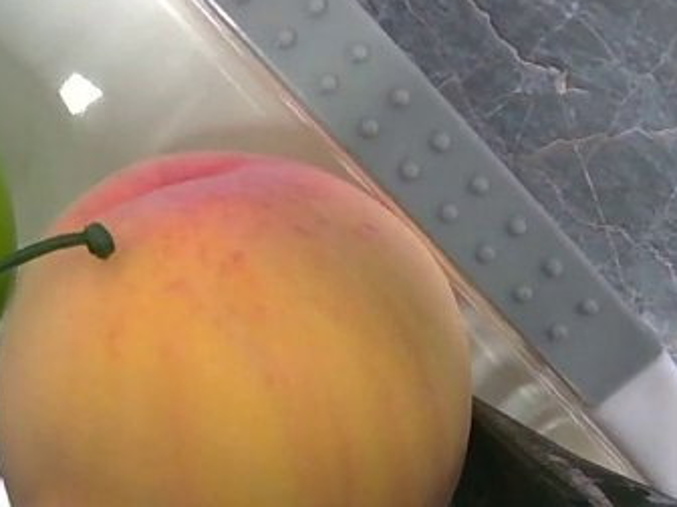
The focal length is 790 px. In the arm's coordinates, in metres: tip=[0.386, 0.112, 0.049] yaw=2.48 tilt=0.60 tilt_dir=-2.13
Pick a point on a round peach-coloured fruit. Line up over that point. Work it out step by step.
Round peach-coloured fruit: at (228, 405)
Going straight down, the gripper lands at: (217, 413)
Error right in the image ~ 0.005 m
Error up in the image ~ 0.021 m
Image right, in the arm's axes = (cos(yaw), sin(yaw)) = (cos(2.48), sin(2.48)) = (-0.789, 0.614)
Image up, in the arm's axes = (-sin(yaw), cos(yaw)) = (-0.614, -0.789)
Move = error right * image right + error up * image up = 0.005 * (-0.789, 0.614) + 0.021 * (-0.614, -0.789) = (-0.017, -0.013) m
Goal = tip + move = (0.386, 0.112) + (-0.017, -0.013) = (0.369, 0.099) m
Length of the move = sqrt((-0.017)**2 + (-0.013)**2) = 0.021 m
Lined up before the move (within 0.02 m)? 0.021 >= 0.02, so no
